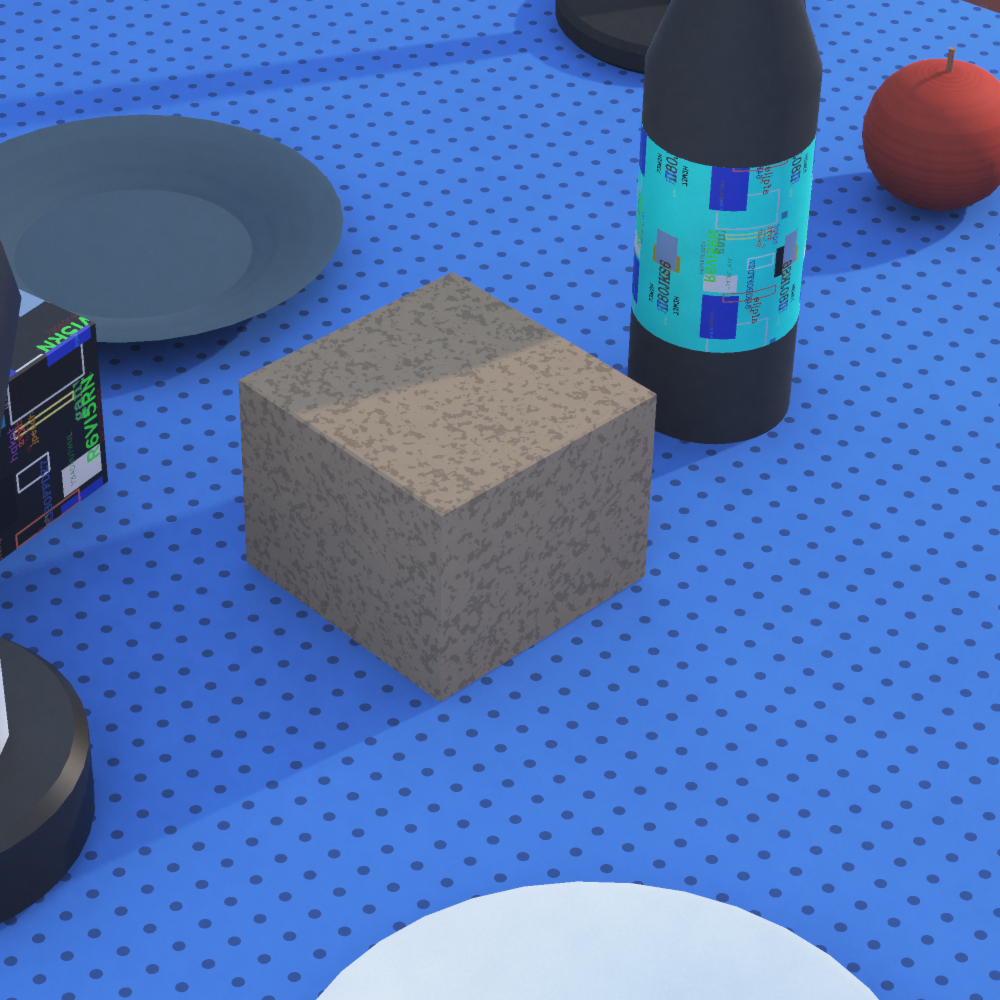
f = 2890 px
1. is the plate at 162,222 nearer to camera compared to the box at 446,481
No
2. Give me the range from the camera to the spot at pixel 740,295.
The distance from the camera to the spot at pixel 740,295 comes out to 99.6 centimeters.
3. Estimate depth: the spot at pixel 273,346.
The z-distance from the camera to the spot at pixel 273,346 is 107.8 centimeters.
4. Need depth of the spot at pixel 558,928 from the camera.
Relative to the camera, the spot at pixel 558,928 sits at a depth of 82.4 centimeters.
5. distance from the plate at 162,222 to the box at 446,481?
From the plate at 162,222 to the box at 446,481 it is 29.4 centimeters.
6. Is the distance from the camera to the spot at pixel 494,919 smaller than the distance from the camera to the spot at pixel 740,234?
Yes
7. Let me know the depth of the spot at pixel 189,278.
The distance from the camera to the spot at pixel 189,278 comes out to 110.6 centimeters.
